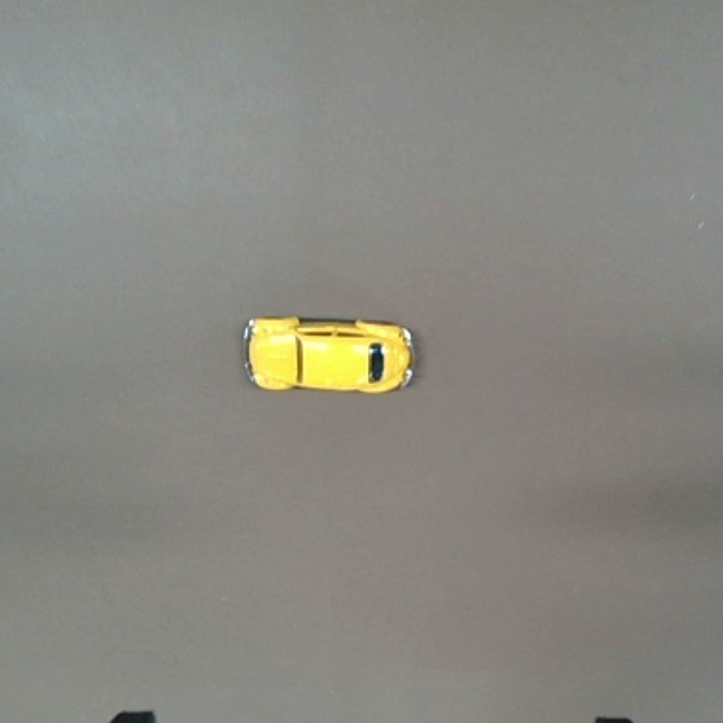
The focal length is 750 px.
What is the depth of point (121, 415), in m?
0.528
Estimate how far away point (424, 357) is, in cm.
50.8
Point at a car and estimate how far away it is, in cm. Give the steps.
Pixel: (326, 357)
Opposite edges: (243, 352), (414, 358)
Size in pixels = sqrt((414 - 243)^2 + (358 - 352)^2) = 171 px
Actual size ≈ 11.3 cm
Distance from the camera = focal length * actual size / size in pixels = 750 * 11.3 / 171 = 49.6 cm
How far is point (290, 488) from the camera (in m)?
0.542
